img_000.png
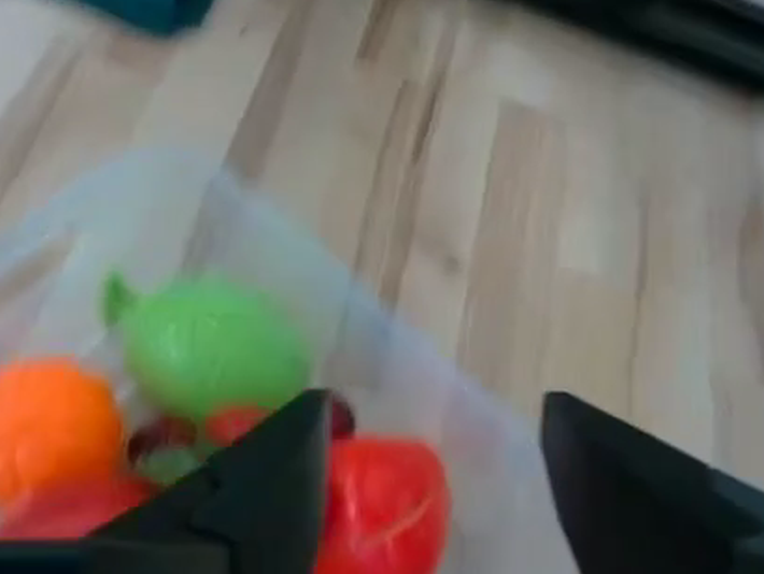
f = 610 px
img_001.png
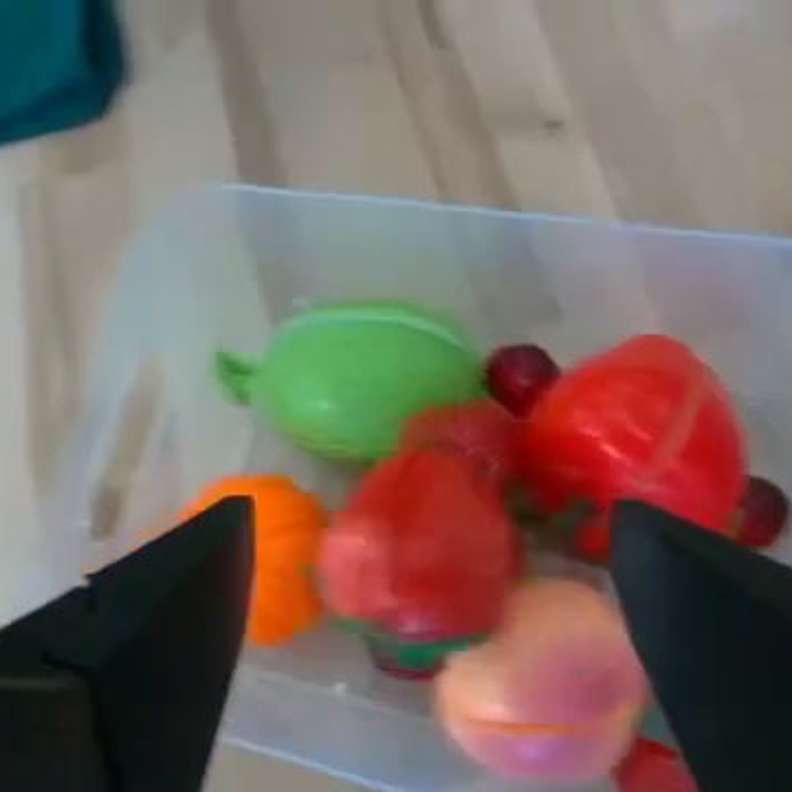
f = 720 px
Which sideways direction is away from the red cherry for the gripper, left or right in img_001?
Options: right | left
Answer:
left
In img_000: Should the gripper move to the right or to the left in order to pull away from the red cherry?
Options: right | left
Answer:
right
